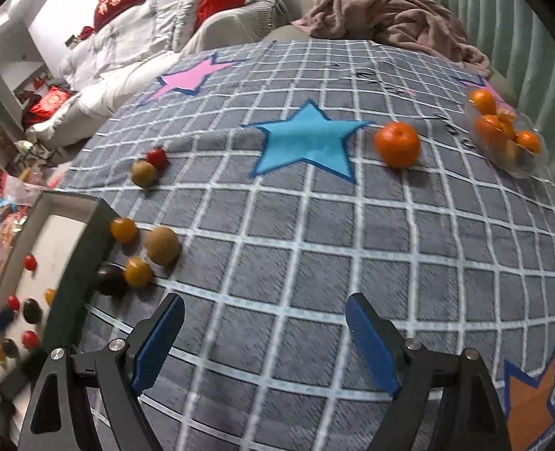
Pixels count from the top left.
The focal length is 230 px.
What's the distance from my viewpoint to the spot at x=345, y=92 (mm)?
242

Where along the depth axis is the spot at x=325, y=307, counting from the camera (mm)?
126

Going by depth from the camera, is the spot at x=239, y=40 the nearer one relative to the spot at x=390, y=353?
Nope.

Let me know the depth of the spot at x=202, y=297. Give it in mm.
139

